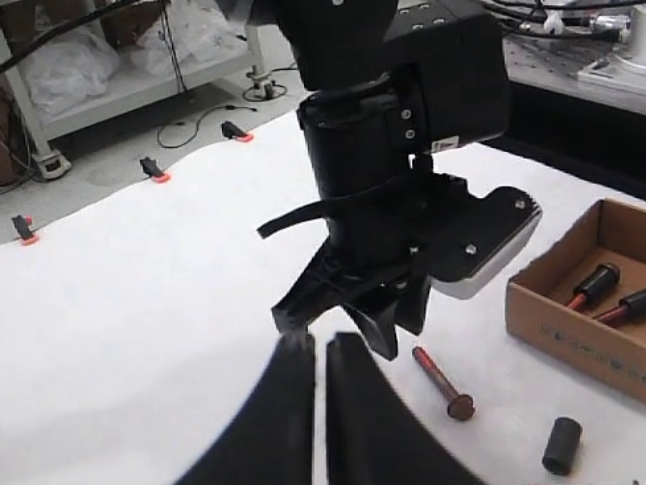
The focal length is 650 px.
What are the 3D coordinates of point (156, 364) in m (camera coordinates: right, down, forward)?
(-0.142, 0.103, 0.556)

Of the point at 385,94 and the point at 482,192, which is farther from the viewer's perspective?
the point at 482,192

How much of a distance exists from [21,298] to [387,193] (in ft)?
1.523

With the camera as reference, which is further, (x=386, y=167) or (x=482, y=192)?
(x=482, y=192)

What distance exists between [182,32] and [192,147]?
625 mm

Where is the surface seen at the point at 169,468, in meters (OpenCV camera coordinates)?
(-0.109, 0.160, 0.470)

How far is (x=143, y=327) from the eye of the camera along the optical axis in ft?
1.959

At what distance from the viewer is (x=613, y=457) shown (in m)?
0.430

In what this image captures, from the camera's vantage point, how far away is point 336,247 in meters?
0.376

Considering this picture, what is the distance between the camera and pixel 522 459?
43.8 cm

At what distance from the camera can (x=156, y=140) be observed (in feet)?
8.984

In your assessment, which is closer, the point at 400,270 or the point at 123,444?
the point at 400,270

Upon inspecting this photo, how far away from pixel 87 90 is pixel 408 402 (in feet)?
8.220

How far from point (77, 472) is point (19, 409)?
0.315 feet

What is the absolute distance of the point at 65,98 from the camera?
2.607 meters

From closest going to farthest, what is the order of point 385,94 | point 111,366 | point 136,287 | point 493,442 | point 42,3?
point 385,94
point 493,442
point 111,366
point 136,287
point 42,3

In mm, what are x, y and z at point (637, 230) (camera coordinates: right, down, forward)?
(271, -11, 561)

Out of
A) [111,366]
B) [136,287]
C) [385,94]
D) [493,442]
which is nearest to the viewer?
[385,94]

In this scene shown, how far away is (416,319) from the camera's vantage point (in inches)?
15.11

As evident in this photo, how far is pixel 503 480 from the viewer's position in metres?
0.429

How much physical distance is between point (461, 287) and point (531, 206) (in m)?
0.059

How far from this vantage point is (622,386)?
462 millimetres

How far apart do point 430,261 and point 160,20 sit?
291.1 cm
